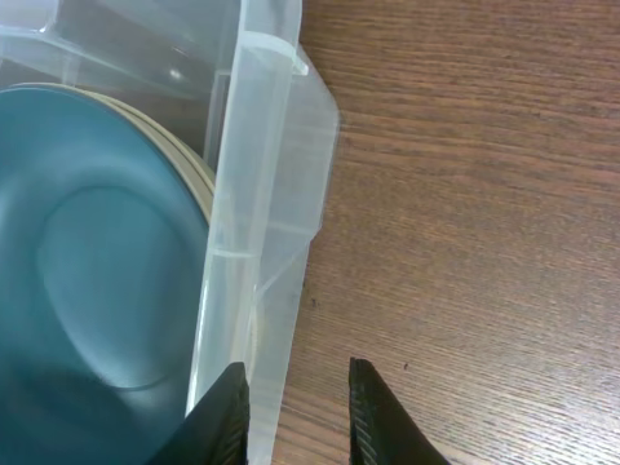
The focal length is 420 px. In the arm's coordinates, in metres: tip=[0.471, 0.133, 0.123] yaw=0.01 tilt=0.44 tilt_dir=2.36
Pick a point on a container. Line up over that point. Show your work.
Container: pixel (202, 60)
Spot straight below the gripper: (368, 269)
Gap right in the picture ≈ -0.093 m
Gap up in the picture ≈ 0.111 m
Picture right, in the arm's axes = (cos(yaw), sin(yaw)) = (cos(0.01), sin(0.01)) = (1.000, 0.010)
Picture up, in the arm's axes = (-sin(yaw), cos(yaw)) = (-0.010, 1.000)
Move = gap right * picture right + gap up * picture up = -0.093 * (1.000, 0.010) + 0.111 * (-0.010, 1.000) = (-0.094, 0.110) m
Goal = tip + move = (0.471, 0.133) + (-0.094, 0.110) = (0.377, 0.243) m
Distance to move = sqrt((-0.094)^2 + 0.110^2) = 0.145 m
Lined up before moving (within 0.02 m)? 0.145 >= 0.02, so no
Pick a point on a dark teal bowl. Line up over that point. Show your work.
Dark teal bowl: pixel (52, 233)
Spot straight below the gripper: (368, 269)
Gap right in the picture ≈ -0.181 m
Gap up in the picture ≈ 0.015 m
Picture right, in the arm's axes = (cos(yaw), sin(yaw)) = (cos(0.01), sin(0.01)) = (1.000, 0.010)
Picture up, in the arm's axes = (-sin(yaw), cos(yaw)) = (-0.010, 1.000)
Move = gap right * picture right + gap up * picture up = -0.181 * (1.000, 0.010) + 0.015 * (-0.010, 1.000) = (-0.181, 0.013) m
Goal = tip + move = (0.471, 0.133) + (-0.181, 0.013) = (0.290, 0.146) m
Distance to move = sqrt((-0.181)^2 + 0.013^2) = 0.181 m
Lined up before moving (within 0.02 m)? 0.181 >= 0.02, so no
